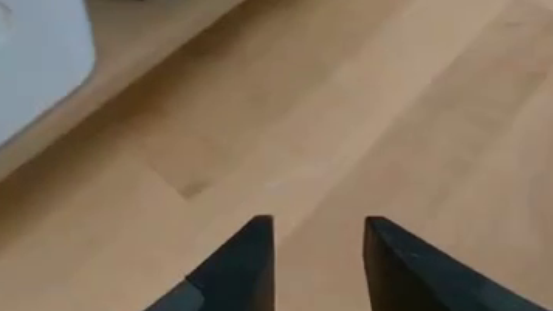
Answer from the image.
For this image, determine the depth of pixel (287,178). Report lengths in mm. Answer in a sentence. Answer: Pixel (287,178) appears at a camera distance of 259 mm.
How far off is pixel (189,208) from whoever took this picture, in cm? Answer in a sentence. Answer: Looking through the camera, pixel (189,208) is about 24.9 cm away.
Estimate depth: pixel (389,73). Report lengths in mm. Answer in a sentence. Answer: The z-distance from the camera to pixel (389,73) is 295 mm.
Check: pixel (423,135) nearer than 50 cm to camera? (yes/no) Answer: yes
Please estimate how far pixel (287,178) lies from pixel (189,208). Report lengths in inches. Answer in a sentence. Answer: As the crow flies, pixel (287,178) to pixel (189,208) is 2.0 in.
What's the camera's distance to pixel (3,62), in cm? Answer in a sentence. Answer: Pixel (3,62) is at a depth of 18.4 cm.
